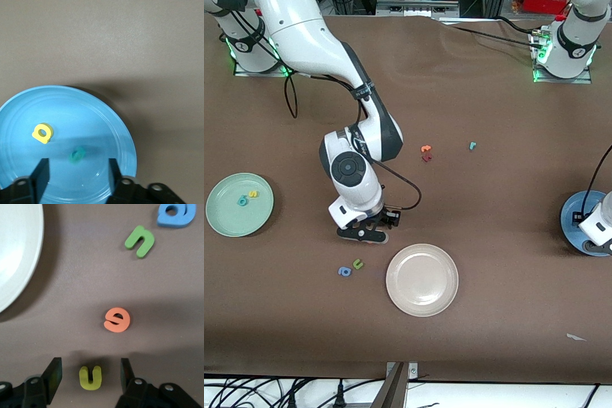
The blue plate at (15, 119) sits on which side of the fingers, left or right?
left
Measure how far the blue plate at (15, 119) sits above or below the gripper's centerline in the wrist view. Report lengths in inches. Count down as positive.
-1.4
